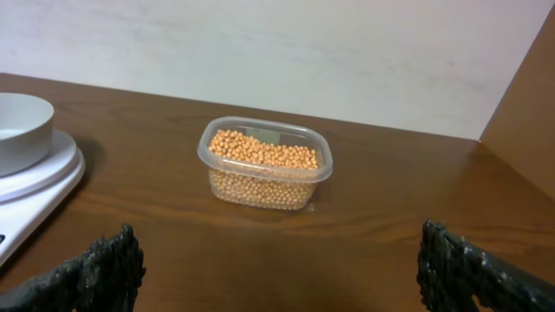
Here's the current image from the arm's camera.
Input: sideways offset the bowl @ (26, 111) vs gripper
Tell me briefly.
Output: Estimate: 29 cm to the left.
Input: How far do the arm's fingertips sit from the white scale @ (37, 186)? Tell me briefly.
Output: Something like 30 cm.
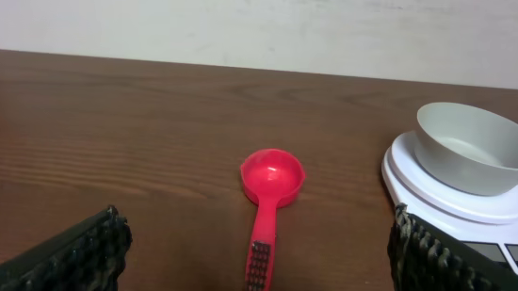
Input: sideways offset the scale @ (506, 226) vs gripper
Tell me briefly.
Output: Estimate: 23 cm to the right.
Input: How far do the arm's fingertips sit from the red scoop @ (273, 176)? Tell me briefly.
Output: Something like 24 cm.
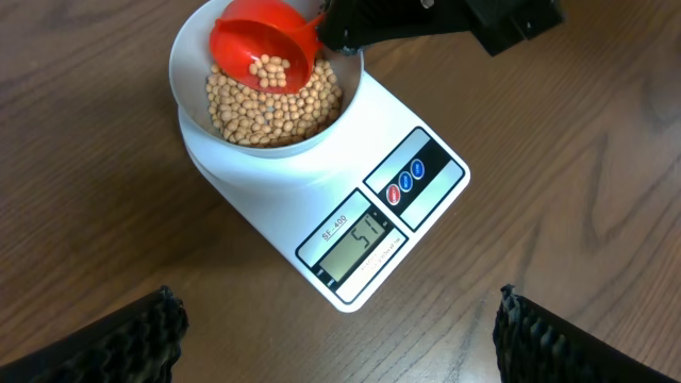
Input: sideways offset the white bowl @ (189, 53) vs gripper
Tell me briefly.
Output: Estimate: 10 cm to the left.
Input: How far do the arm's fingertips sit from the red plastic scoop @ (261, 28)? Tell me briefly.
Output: Something like 18 cm.
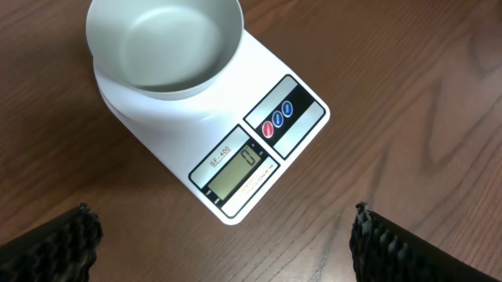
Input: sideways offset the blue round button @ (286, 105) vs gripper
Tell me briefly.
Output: Estimate: 6 cm to the right.
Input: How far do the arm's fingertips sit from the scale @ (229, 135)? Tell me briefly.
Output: Something like 16 cm.
